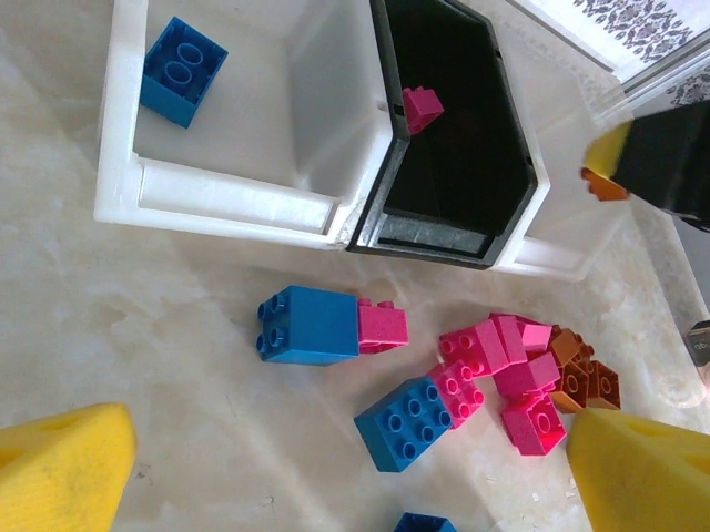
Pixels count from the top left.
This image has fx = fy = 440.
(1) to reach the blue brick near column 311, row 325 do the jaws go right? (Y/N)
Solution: N.
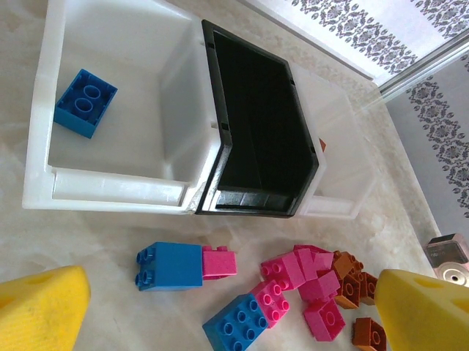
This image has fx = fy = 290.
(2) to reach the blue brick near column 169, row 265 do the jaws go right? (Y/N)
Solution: N.
